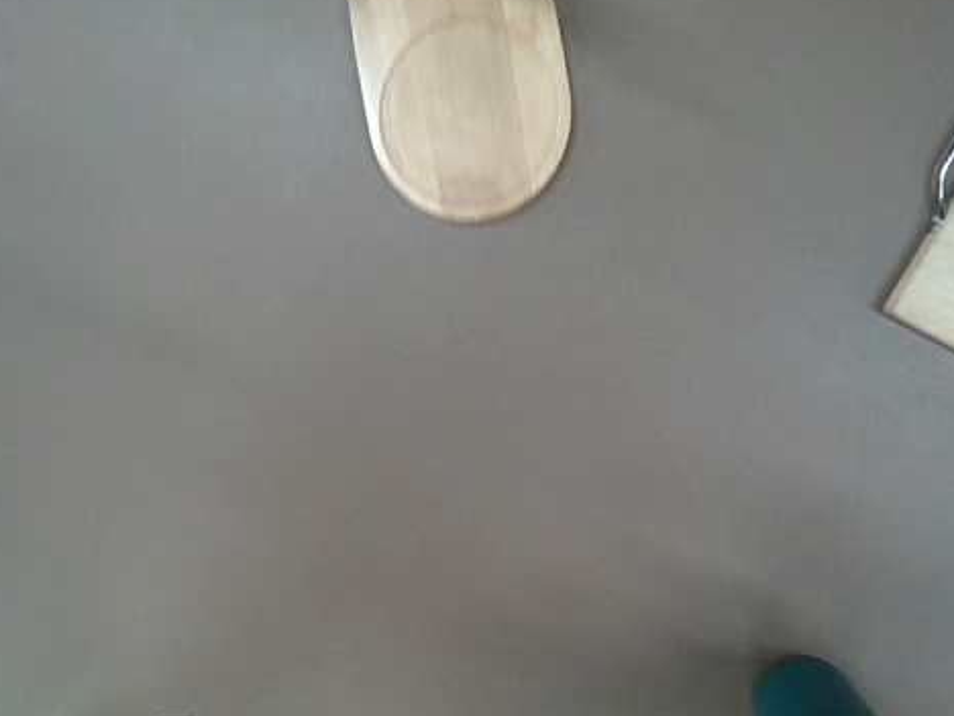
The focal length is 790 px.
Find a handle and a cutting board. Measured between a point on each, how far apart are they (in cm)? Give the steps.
Handle: pixel (944, 194), depth ≈ 51.6 cm
Cutting board: pixel (459, 49), depth ≈ 51.7 cm
Gap across the image ≈ 33.3 cm
Depth gap = 51.7 − 51.6 = 0.1 cm
Distance = √(gap across the image² + depth gap²) = √(33.3² + 0.1²) = 33.3 cm
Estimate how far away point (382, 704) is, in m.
0.64
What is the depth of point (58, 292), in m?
0.59
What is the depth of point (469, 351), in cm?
57.2
